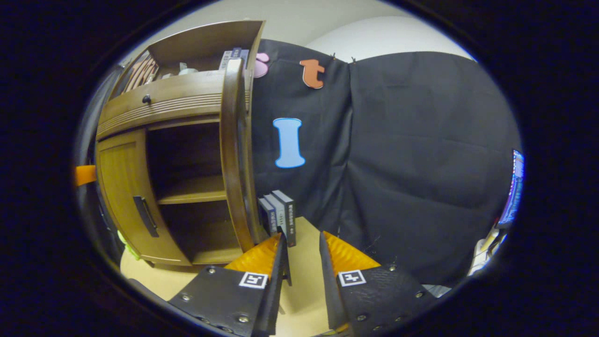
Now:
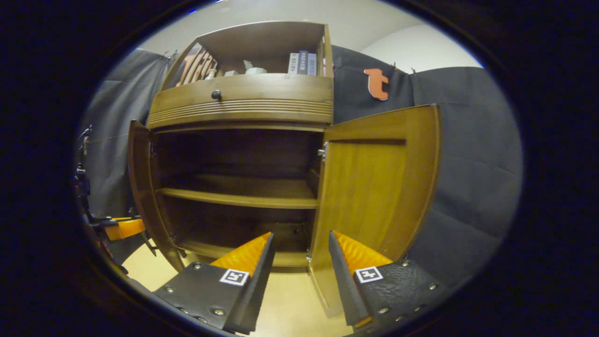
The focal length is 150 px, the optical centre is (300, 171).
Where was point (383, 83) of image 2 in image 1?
[319, 72]
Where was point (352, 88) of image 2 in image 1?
[286, 79]
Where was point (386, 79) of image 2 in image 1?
[322, 68]
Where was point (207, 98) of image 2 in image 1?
[139, 103]
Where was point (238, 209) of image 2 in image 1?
[186, 213]
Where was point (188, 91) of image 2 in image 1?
[127, 99]
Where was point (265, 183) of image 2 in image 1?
[202, 181]
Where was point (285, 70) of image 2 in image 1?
[216, 68]
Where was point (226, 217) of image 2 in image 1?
[177, 223]
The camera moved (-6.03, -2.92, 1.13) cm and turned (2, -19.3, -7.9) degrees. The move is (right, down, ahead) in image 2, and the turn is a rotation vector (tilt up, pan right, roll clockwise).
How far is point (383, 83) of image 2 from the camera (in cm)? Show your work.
Same point in image 1: (319, 72)
Lens distortion: too large to triangulate
Depth ≈ 73.5 cm
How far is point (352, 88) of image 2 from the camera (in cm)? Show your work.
Same point in image 1: (286, 79)
Lens distortion: too large to triangulate
Depth ≈ 72.7 cm
